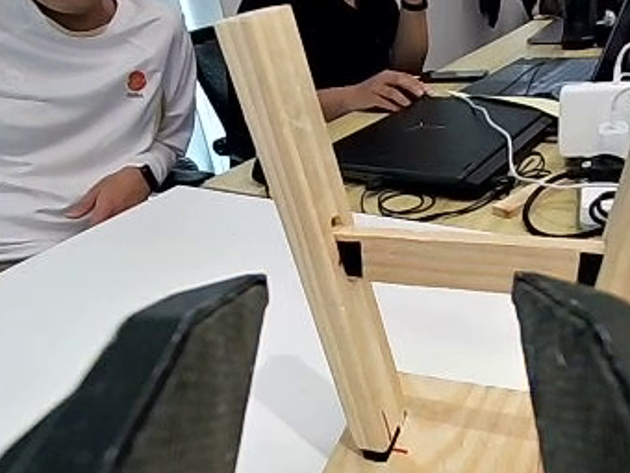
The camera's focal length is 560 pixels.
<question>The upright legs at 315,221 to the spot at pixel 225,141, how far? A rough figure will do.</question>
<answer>111cm</answer>
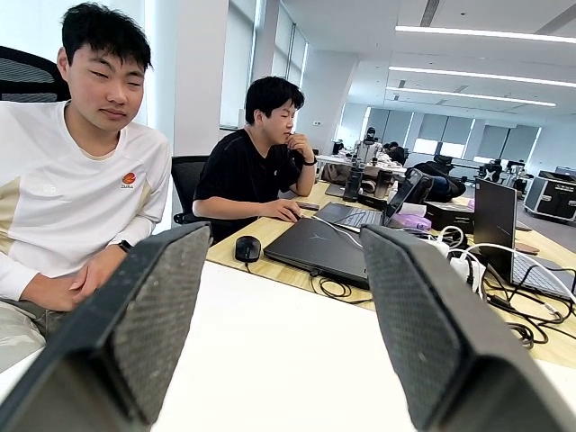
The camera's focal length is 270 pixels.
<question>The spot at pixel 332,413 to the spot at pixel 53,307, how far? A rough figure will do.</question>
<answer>62cm</answer>
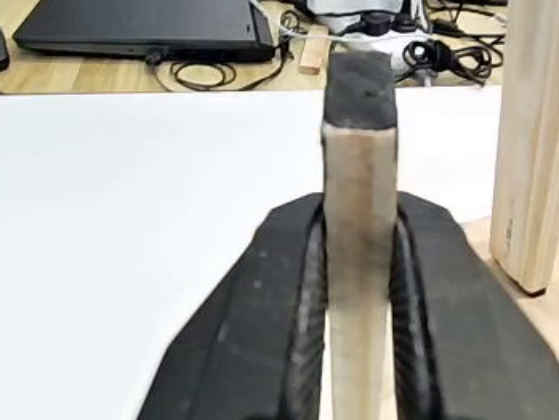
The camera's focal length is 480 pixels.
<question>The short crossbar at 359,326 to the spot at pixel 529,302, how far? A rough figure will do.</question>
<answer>21cm</answer>
